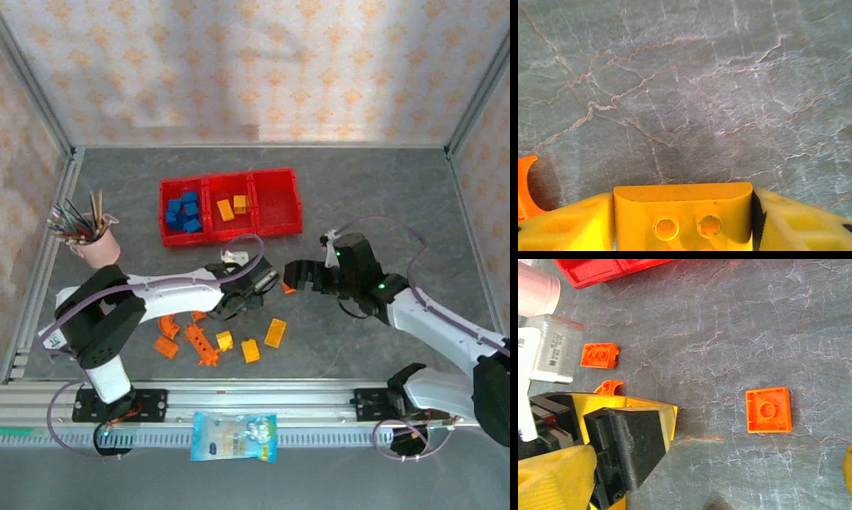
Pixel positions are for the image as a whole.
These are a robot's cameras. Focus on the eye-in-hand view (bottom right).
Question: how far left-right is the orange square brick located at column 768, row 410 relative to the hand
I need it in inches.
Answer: Roughly 1.4 in right.

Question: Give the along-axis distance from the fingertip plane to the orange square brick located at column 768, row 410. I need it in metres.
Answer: Roughly 0.083 m.

